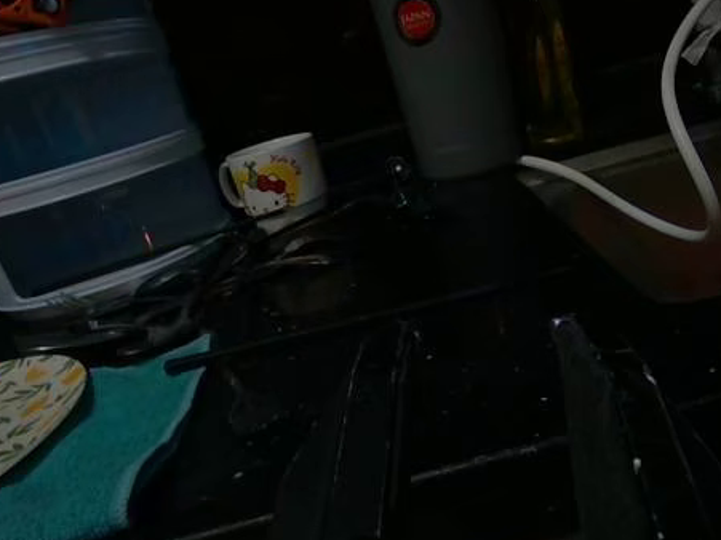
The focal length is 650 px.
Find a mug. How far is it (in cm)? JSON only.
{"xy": [274, 178], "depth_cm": 62.4}
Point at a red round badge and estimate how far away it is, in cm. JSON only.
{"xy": [416, 13], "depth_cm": 61.3}
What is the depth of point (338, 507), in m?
0.069
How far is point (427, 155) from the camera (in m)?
0.680
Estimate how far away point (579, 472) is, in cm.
9.3
